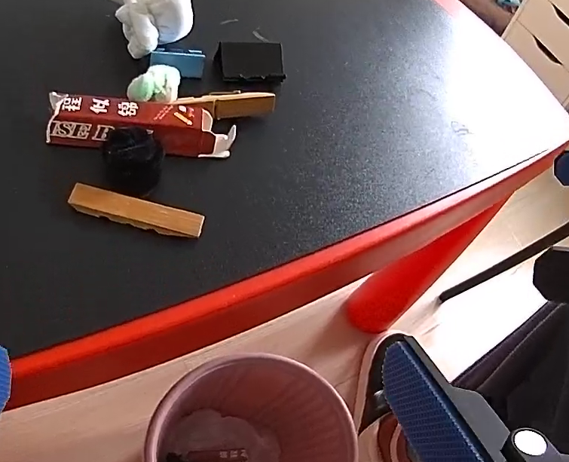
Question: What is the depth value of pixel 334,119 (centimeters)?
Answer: 27.2 cm

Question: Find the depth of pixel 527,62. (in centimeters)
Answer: 141.6 cm

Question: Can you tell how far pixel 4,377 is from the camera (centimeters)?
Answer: 9.4 cm

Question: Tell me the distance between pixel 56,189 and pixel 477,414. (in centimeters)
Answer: 18.7 cm

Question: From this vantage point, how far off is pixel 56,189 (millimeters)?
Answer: 191 mm

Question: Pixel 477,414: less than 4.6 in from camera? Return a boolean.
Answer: True

